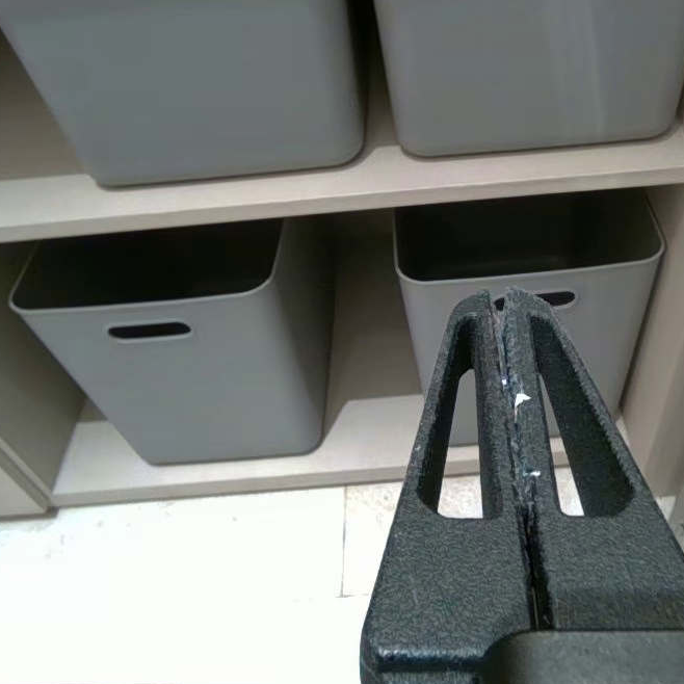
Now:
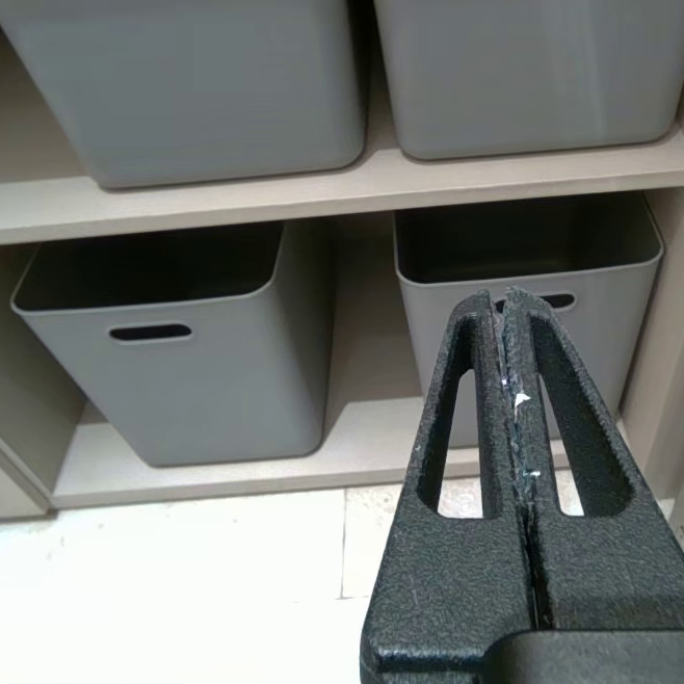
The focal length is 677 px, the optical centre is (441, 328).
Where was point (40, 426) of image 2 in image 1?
[38, 425]
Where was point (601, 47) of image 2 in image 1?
[601, 43]
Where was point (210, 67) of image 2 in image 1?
[208, 63]
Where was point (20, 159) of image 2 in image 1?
[17, 157]
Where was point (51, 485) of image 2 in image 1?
[50, 484]
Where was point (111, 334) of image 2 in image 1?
[110, 332]
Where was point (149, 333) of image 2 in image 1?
[148, 331]
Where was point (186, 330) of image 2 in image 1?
[185, 328]
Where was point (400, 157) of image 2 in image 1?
[400, 154]
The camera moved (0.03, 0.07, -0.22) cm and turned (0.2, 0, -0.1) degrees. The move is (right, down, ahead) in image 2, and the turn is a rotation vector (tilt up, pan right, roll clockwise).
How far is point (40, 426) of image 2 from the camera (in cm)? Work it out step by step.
Match in image 1: (38, 425)
Lens distortion: small
Corrected for the turn = (38, 425) rotated by (-0.2, 0, 0.1) degrees = (38, 427)
Disparity in x = 38 - 40 = -2 px, too small to triangulate
Estimated depth ≈ 80.1 cm
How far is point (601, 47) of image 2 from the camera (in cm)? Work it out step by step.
Match in image 1: (601, 43)
Lens distortion: small
Corrected for the turn = (601, 43) rotated by (-0.2, 0, 0.1) degrees = (601, 46)
Disparity in y = 46 - 47 = -1 px, too small to triangulate
Estimated depth ≈ 48.8 cm
